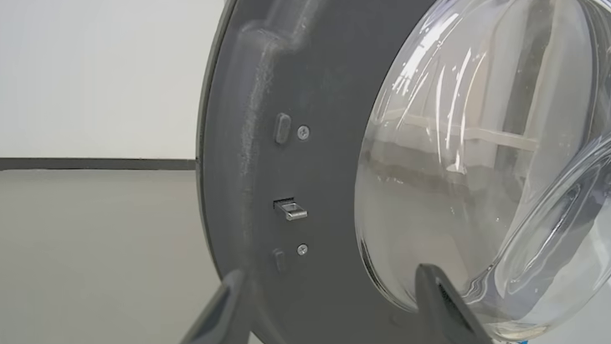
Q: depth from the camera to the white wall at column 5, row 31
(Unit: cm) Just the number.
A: 145.5
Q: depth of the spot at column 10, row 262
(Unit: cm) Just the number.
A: 101.8
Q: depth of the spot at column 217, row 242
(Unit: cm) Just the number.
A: 22.1
